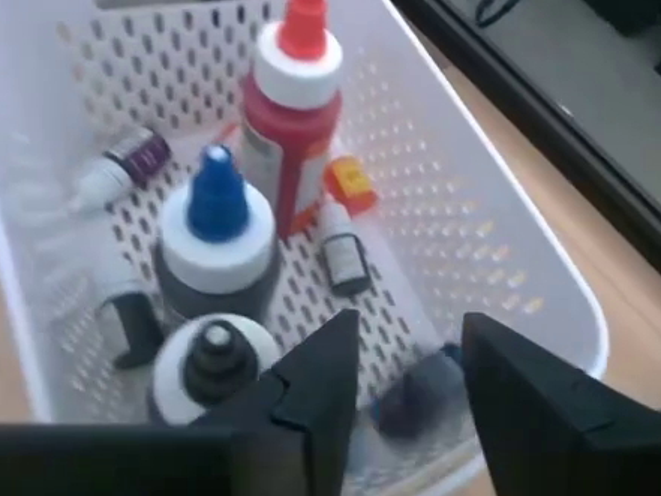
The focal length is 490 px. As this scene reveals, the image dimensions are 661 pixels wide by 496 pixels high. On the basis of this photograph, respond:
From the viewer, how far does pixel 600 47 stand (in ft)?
6.090

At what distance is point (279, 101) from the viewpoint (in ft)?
0.527

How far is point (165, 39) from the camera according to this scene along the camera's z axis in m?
0.200

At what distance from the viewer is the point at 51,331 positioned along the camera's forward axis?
0.127m

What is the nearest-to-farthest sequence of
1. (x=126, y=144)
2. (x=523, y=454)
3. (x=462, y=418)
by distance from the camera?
(x=523, y=454), (x=462, y=418), (x=126, y=144)

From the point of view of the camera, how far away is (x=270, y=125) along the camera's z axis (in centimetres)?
16.9

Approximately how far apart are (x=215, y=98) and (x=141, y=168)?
0.155ft

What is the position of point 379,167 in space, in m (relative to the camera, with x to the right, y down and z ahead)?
(0.024, -0.038, 0.229)

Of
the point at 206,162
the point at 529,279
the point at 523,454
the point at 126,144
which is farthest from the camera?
the point at 126,144

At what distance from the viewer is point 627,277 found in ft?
0.868

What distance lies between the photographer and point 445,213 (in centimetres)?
19.6

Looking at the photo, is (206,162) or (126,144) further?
(126,144)

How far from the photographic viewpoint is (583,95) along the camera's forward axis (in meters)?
1.697

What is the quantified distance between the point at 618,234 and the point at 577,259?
3.9 centimetres

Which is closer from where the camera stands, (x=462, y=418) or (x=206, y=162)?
(x=206, y=162)

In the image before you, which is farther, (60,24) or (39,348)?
(60,24)

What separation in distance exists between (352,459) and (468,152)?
12.5cm

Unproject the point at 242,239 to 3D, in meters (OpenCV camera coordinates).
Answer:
(-0.021, -0.002, 0.119)

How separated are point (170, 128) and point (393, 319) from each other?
0.452 feet

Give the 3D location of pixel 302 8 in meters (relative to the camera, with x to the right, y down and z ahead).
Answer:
(-0.008, -0.070, 0.143)

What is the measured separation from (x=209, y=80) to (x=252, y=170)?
0.060 meters

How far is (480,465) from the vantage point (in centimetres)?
12.2

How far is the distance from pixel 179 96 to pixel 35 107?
0.057 m
